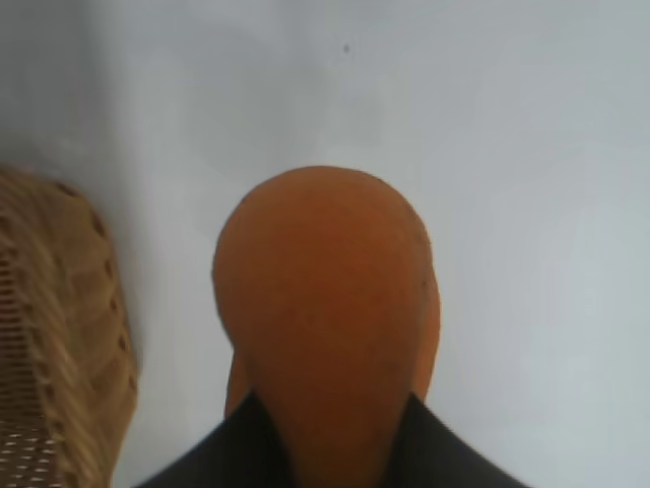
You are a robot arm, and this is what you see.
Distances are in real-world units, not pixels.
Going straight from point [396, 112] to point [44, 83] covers 17.4 cm.
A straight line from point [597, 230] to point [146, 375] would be 25.1 cm long.
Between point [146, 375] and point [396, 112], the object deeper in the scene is point [146, 375].
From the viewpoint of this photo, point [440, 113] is 25.0 cm away.
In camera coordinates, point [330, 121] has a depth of 25.4 cm.
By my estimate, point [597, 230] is 26.0 cm from the camera.
